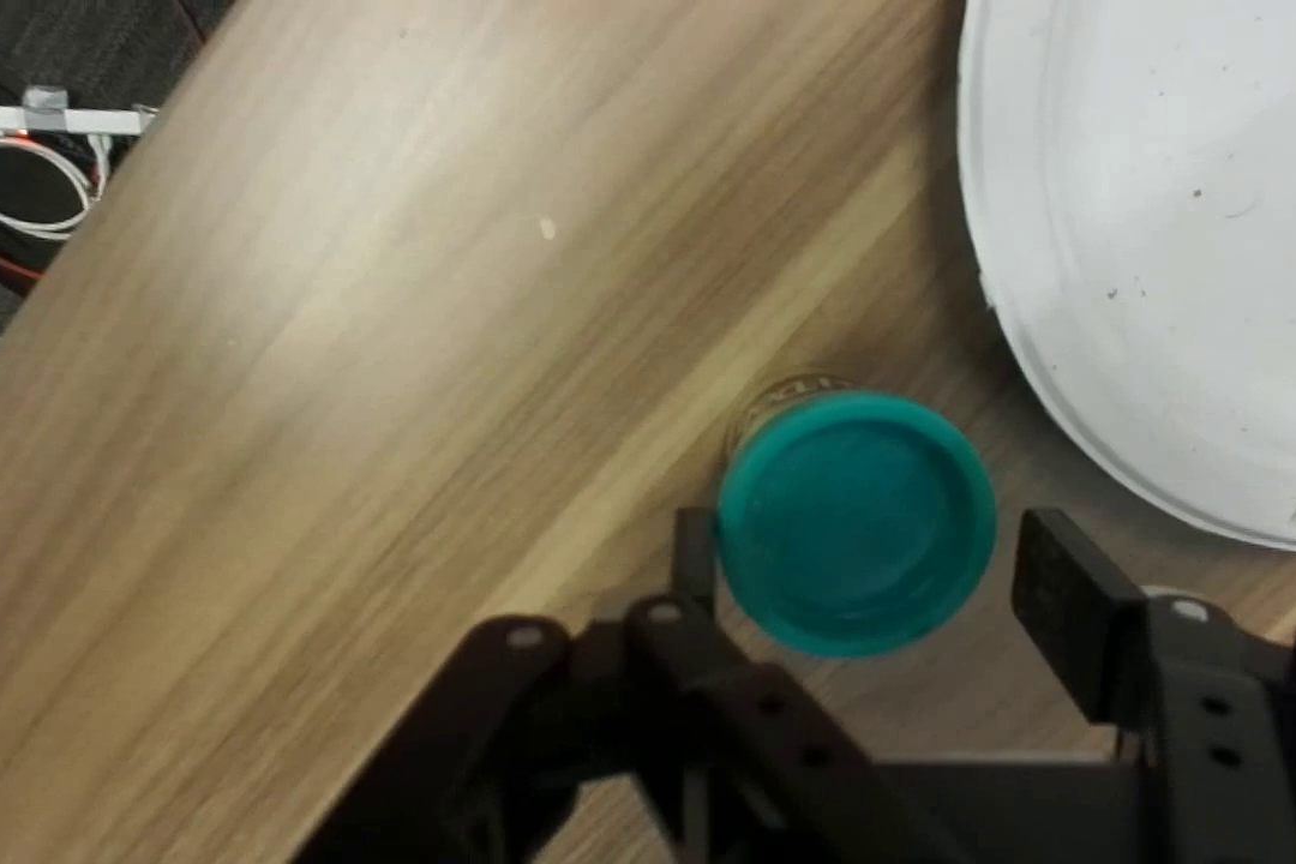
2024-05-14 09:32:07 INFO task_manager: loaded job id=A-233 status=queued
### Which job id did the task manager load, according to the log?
A-233

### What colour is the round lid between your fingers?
The round lid is teal green.

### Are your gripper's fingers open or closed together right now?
The gripper's fingers are open, with a gap between them.

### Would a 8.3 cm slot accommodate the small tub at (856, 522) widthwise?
yes

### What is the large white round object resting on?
It is resting on the wood-grain table.

